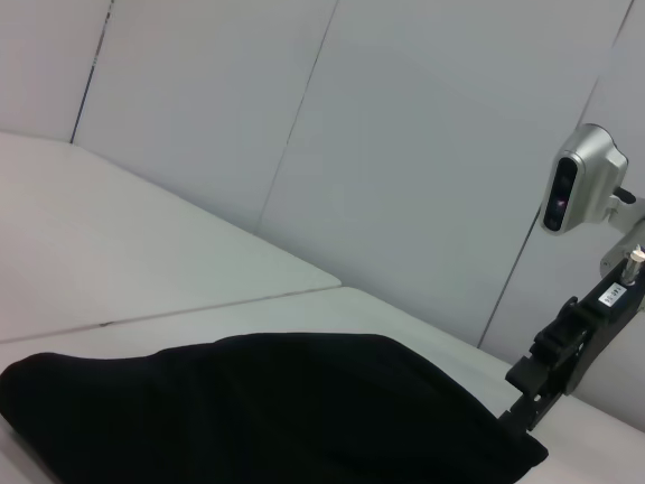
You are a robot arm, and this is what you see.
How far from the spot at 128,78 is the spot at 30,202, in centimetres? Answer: Approximately 41.2 cm.
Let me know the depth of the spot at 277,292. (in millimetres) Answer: Approximately 797 mm.
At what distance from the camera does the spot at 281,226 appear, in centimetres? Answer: Approximately 102.7 cm.
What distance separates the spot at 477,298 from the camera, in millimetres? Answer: Approximately 908 mm.
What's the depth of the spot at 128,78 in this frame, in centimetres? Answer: Approximately 112.1 cm.
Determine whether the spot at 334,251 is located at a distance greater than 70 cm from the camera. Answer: Yes.
